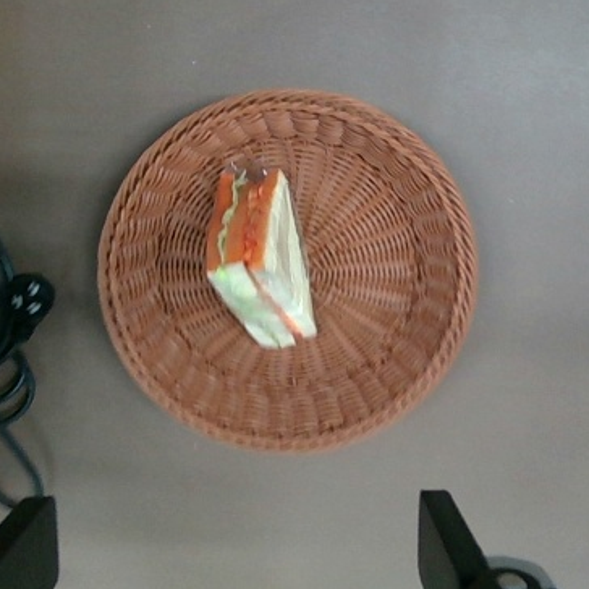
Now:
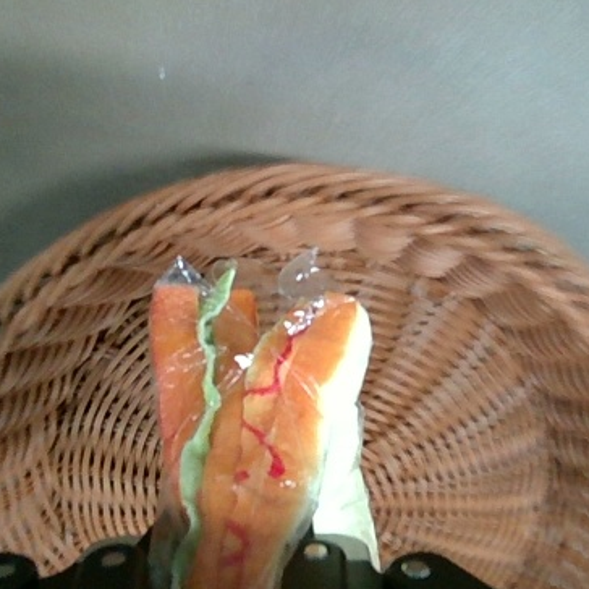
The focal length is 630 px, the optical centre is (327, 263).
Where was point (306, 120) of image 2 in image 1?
[264, 75]
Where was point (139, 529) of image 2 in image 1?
[205, 301]
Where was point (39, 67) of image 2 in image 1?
[134, 65]
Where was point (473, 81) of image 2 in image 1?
[341, 47]
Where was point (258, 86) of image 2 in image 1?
[239, 62]
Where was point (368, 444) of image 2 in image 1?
[316, 234]
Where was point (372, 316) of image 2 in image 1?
[309, 168]
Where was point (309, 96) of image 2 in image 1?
[264, 63]
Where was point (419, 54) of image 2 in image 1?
[314, 37]
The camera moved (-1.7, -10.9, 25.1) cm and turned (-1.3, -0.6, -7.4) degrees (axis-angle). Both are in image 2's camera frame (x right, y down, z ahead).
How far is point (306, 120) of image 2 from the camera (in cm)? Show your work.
Same point in image 1: (264, 75)
Lens distortion: small
Corrected for the turn = (264, 75) rotated by (1.3, 0.6, 7.4) degrees = (296, 53)
Parallax in y = 53 - 120 = -67 px
Pixels from centre = 53 - 263 = -210 px
Depth = (focal length * move down - pixels from centre * move ahead) / parallax = (630 * (-10.9) - (-210) * 25.1) / (-67) = (-6867 - (-5271)) / (-67) = -1596 / (-67) = 23.8 cm
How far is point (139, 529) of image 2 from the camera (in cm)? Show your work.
Same point in image 1: (205, 301)
Lens distortion: small
Corrected for the turn = (205, 301) rotated by (1.3, 0.6, 7.4) degrees = (209, 271)
Parallax in y = 271 - 529 = -258 px
Pixels from centre = 271 - 263 = 8 px
Depth = (focal length * move down - pixels from centre * move ahead) / parallax = (630 * (-10.9) - 8 * 25.1) / (-258) = (-6867 - 200.8) / (-258) = -7067.8 / (-258) = 27.4 cm
